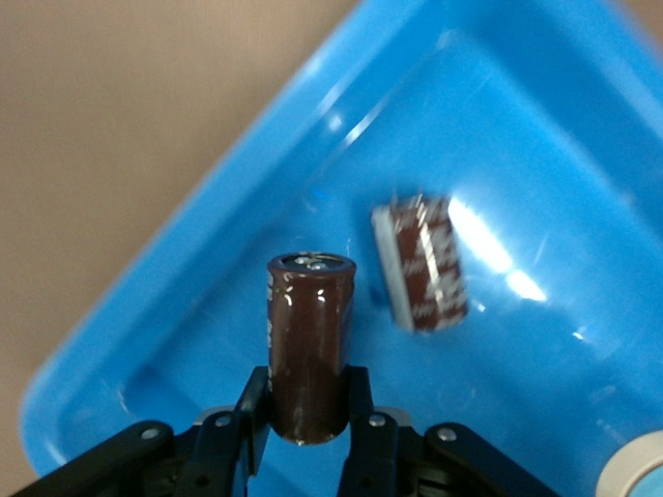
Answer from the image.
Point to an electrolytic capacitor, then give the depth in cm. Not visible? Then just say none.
column 311, row 347, 12.2 cm

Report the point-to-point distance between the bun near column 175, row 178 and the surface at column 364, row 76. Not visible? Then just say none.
none

